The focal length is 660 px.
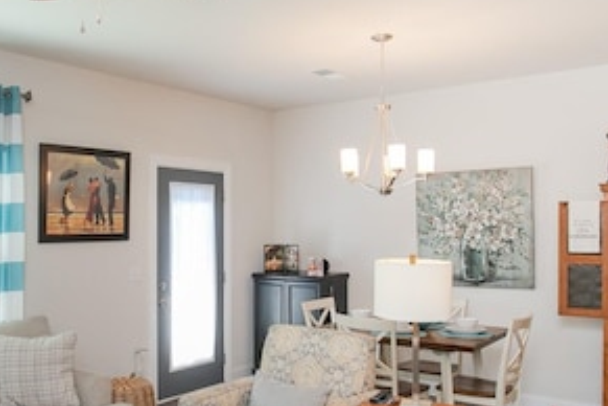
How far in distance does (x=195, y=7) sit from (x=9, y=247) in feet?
6.43

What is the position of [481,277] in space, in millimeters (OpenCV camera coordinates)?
(1423, 611, 5600)

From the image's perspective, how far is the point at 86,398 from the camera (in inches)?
146

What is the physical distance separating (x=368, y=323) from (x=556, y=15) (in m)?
2.17

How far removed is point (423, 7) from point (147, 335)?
10.7 feet

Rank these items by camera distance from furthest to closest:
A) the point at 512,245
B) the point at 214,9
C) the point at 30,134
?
the point at 512,245
the point at 30,134
the point at 214,9

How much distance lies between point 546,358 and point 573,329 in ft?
1.01

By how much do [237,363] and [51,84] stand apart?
3.10 meters

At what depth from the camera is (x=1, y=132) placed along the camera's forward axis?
4086mm

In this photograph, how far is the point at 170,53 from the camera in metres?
4.43

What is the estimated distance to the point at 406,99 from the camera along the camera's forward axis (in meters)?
6.02

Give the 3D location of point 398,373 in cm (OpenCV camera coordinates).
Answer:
(60, 113, 444)

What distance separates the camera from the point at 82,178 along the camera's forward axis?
4737 millimetres

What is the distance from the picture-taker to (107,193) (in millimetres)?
4939

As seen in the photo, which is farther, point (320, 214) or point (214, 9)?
point (320, 214)

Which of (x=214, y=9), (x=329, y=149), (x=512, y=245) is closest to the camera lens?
(x=214, y=9)

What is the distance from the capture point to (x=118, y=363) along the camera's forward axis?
16.4 feet

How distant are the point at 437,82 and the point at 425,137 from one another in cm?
51

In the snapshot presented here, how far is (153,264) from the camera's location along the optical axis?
17.5 ft

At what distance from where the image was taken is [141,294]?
17.1 ft

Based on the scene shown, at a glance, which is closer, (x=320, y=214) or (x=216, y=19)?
(x=216, y=19)

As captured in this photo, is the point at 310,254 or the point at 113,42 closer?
the point at 113,42

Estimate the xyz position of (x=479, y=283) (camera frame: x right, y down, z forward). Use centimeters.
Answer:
(141, 66, 561)
